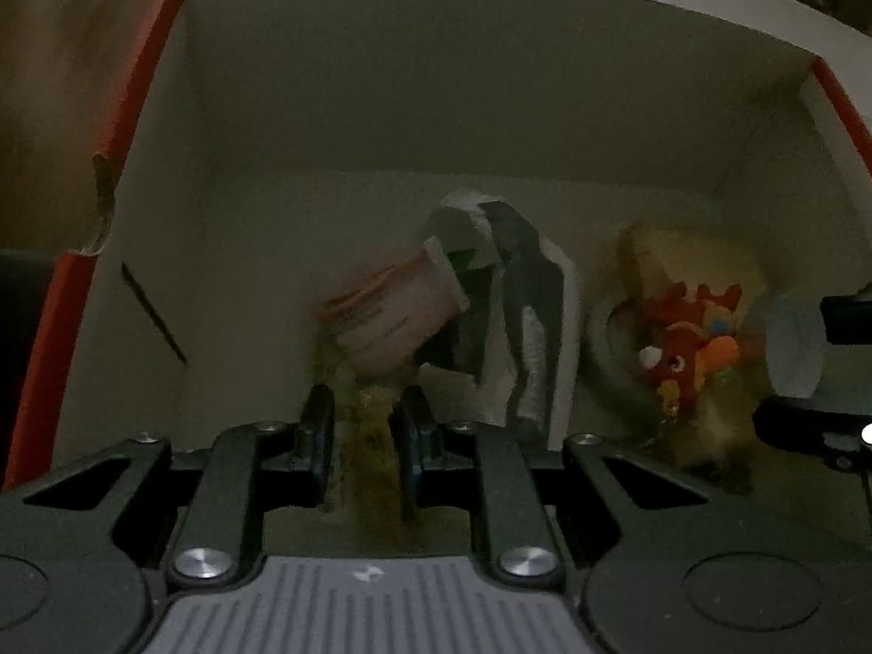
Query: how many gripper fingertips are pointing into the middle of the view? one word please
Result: two
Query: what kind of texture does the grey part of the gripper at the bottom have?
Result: It has a row of raised parallel ridges running along it.
Query: Longest side of the thing @ (395,318) — how long?
Result: 4.5cm.
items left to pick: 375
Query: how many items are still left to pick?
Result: There are 375 items left to pick.
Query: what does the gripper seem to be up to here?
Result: It seems to be reaching into a box to pick up one of the items inside.
Query: The open box @ (521,85) and the thing @ (395,318): which of them is farther from the lens?
Result: The open box.
